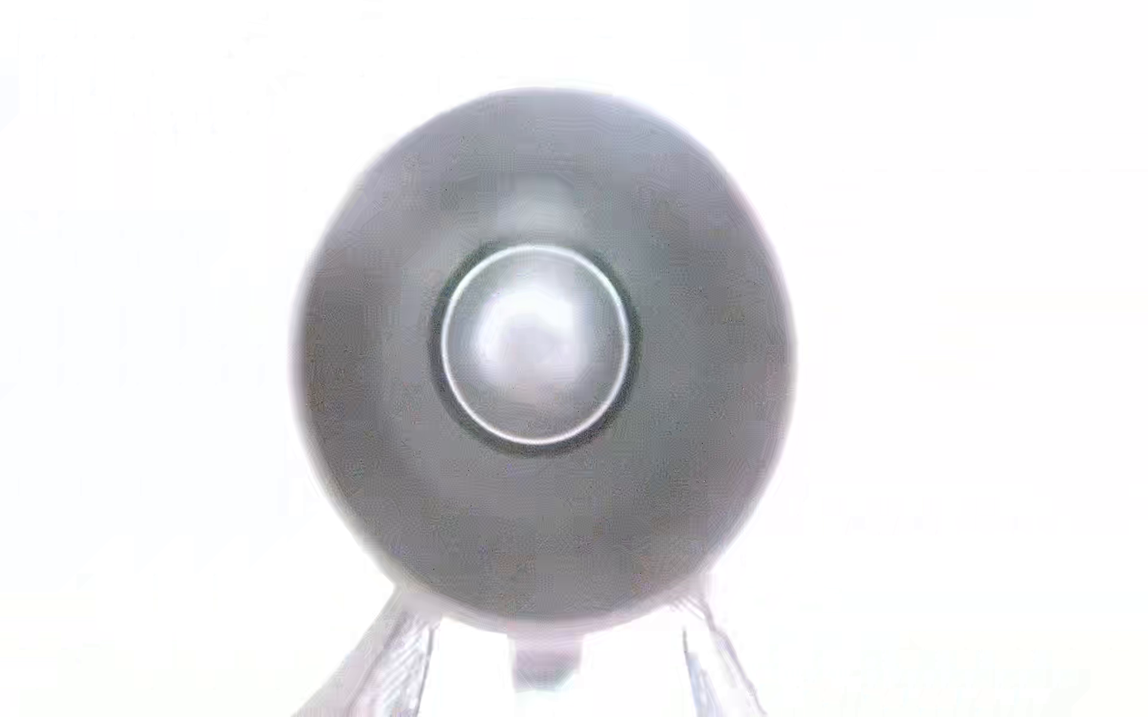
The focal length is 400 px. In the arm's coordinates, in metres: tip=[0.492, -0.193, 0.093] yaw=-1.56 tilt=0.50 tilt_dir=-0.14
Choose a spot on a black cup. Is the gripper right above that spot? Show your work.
Black cup: pixel (540, 348)
Where the gripper would land: (541, 481)
Error right in the image ≈ 0.000 m
Error up in the image ≈ 0.051 m
Image right, in the arm's axes = (cos(yaw), sin(yaw)) = (cos(-1.56), sin(-1.56)) = (0.011, -1.000)
Image up, in the arm's axes = (-sin(yaw), cos(yaw)) = (1.000, 0.011)
Move = error right × image right + error up × image up = 0.000 × (0.011, -1.000) + 0.051 × (1.000, 0.011) = (0.051, 0.001) m
New position = tip + move = (0.492, -0.193) + (0.051, 0.001) = (0.543, -0.192) m
Length of the move = √(0.051² + 0.001²) = 0.051 m
Lined up (within 0.02 m)? 0.051 ≥ 0.02, so no
